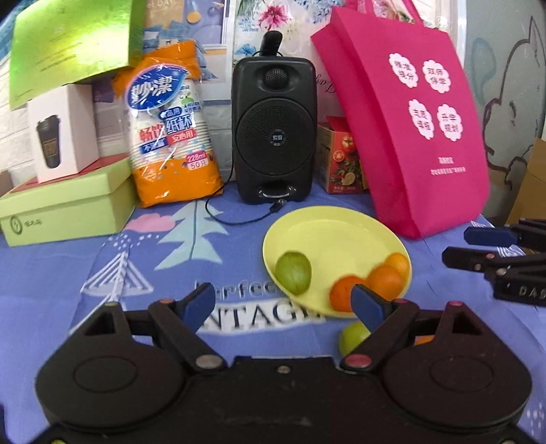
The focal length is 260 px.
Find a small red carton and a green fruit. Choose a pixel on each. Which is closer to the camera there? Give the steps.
Small red carton: at (341, 164), depth ≈ 41.4 cm
Green fruit: at (293, 272), depth ≈ 25.3 cm
Depths: 25.3 < 41.4
Closer: green fruit
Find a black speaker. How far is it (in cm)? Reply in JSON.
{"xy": [273, 130], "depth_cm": 34.8}
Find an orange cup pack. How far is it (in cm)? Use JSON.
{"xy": [171, 130], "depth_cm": 35.0}
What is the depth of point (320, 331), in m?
0.226
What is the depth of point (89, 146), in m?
0.335
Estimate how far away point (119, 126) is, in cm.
37.9
